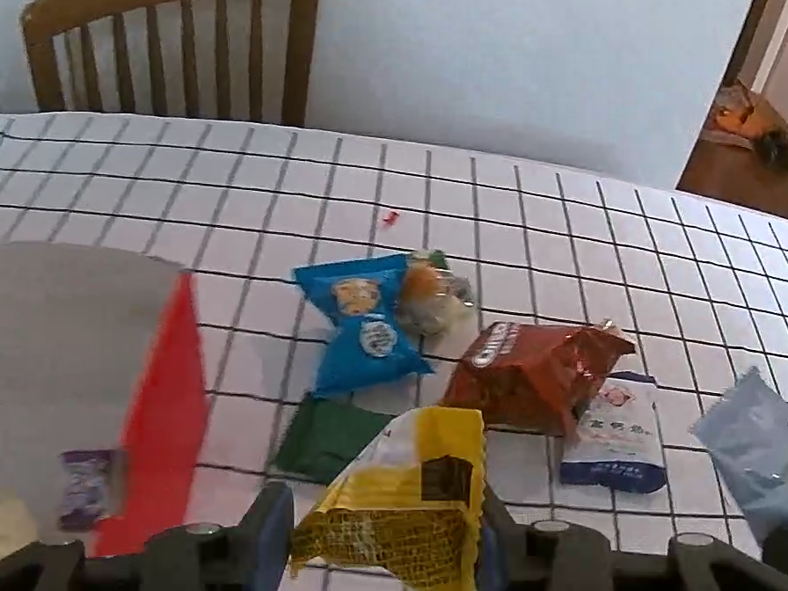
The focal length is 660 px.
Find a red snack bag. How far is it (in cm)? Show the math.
Pixel: (526, 375)
Edge pixels: (530, 428), (543, 325)
Size in the image = √((543 - 530)² + (428 - 325)²) = 104 px
Real size ≈ 5.5 cm
Distance from the camera = focal length · real size / size in the image = 660 · 5.5 / 104 = 34.9 cm
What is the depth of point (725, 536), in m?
0.33
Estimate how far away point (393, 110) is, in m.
1.21
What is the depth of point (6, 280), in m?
0.29
